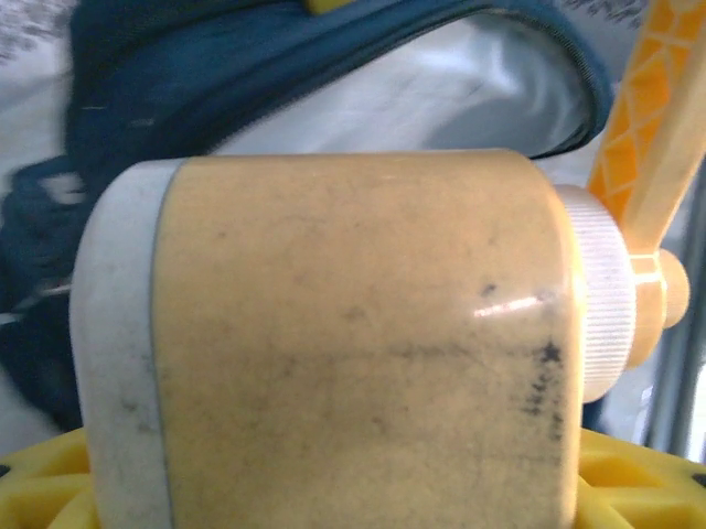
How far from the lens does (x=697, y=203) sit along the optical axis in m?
0.468

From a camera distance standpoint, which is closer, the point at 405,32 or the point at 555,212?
the point at 555,212

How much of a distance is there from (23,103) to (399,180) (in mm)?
611

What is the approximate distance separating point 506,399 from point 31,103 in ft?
2.052

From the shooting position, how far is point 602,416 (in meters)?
0.328

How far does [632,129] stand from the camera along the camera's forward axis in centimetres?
6.7

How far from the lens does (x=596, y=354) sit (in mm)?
65

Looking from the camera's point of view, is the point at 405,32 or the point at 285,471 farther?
the point at 405,32

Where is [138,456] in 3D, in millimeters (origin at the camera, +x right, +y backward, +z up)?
(-24, -49, -22)

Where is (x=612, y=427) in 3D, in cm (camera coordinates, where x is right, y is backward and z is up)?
(20.2, -32.5, -12.0)

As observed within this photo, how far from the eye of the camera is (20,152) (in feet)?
1.488

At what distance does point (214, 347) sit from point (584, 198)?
6.2 centimetres

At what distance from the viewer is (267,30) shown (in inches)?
5.34

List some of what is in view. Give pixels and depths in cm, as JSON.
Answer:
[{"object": "tan cylinder", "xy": [353, 331], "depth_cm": 4.8}]

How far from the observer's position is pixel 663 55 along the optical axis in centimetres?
6.3

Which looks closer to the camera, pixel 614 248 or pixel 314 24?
pixel 614 248

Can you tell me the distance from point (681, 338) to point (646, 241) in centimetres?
39.9

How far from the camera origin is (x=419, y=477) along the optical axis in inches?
1.98
